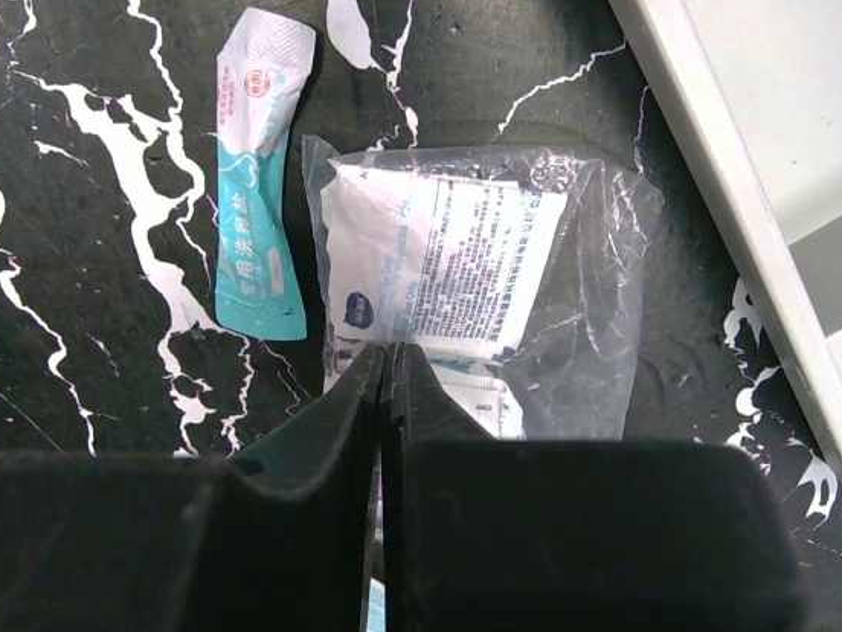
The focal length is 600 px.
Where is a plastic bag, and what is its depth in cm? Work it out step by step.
Position in the image: (568, 307)
Edges: (320, 283), (639, 297)
Size in the image = √((639 - 320)² + (297 - 283)²) = 319 px
Real size ≈ 8.1 cm
Distance = focal length · real size / size in the image = 600 · 8.1 / 319 = 15.2 cm
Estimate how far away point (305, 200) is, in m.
0.140
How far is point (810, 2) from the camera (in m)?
0.127
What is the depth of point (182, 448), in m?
0.168
